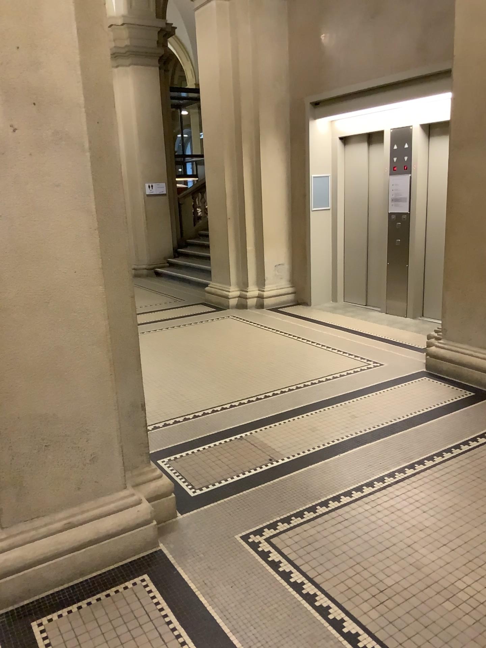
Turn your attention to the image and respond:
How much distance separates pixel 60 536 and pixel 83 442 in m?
0.40

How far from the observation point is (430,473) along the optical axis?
9.82 ft

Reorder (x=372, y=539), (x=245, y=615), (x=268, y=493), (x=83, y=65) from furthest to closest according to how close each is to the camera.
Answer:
(x=268, y=493), (x=372, y=539), (x=83, y=65), (x=245, y=615)

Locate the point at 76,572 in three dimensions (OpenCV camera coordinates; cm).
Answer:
(-71, 109, 230)

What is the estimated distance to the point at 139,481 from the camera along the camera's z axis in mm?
2645

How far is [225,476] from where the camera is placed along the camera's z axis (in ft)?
10.1

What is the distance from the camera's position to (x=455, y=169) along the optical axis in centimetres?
425

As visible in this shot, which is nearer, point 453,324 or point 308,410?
point 308,410

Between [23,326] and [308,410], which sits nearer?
[23,326]

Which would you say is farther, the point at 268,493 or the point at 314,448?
the point at 314,448

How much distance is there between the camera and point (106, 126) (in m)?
2.31

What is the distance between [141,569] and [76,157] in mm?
1762

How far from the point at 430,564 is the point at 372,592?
0.32 m

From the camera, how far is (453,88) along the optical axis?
4242 mm

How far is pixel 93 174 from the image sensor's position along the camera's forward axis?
7.43ft

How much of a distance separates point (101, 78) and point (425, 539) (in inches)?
97.5

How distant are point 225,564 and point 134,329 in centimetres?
112

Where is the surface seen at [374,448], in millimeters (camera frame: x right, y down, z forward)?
(819, 809, 3320)

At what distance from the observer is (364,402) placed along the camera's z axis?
158 inches

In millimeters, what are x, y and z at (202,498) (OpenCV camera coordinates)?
(-208, 960, 2840)

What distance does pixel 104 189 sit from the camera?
2.31m

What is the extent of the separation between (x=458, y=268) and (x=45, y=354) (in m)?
3.36

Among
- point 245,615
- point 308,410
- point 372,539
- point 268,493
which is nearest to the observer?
point 245,615
